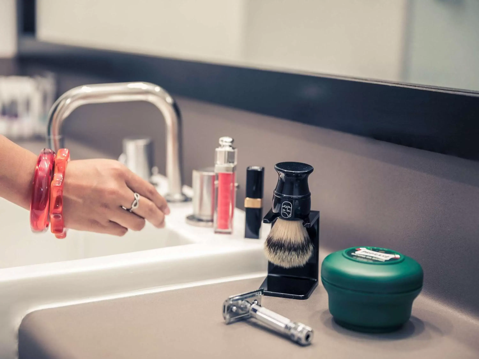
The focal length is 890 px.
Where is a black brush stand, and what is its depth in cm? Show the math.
Location: (297, 275)
Edge pixels: (285, 297), (311, 211)
Span in pixels = sqrt((311 - 285)^2 + (297 - 211)^2) = 90 px
True span: about 9.1 cm
Distance from the camera = focal length * true span / span in pixels = 890 * 9.1 / 90 = 90.0 cm
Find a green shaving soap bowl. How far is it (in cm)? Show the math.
Location: (370, 288)
Edge pixels: (322, 280), (417, 294)
Span in pixels = sqrt((417 - 322)^2 + (294 - 280)^2) = 96 px
True span: about 8.6 cm
Distance from the camera = focal length * true span / span in pixels = 890 * 8.6 / 96 = 79.7 cm
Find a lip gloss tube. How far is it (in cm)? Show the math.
Location: (224, 185)
Edge pixels: (223, 232), (226, 137)
Span in pixels = sqrt((226 - 223)^2 + (232 - 137)^2) = 95 px
True span: about 11.1 cm
Distance from the camera = focal length * true span / span in pixels = 890 * 11.1 / 95 = 104.0 cm
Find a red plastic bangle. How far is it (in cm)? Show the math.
Location: (58, 194)
Edge pixels: (56, 237), (61, 148)
Span in pixels = sqrt((61 - 56)^2 + (237 - 148)^2) = 89 px
True span: about 9.4 cm
Distance from the camera = focal length * true span / span in pixels = 890 * 9.4 / 89 = 94.0 cm
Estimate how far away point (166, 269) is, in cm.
91.4
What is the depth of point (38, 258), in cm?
118.0
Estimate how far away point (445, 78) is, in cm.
90.7
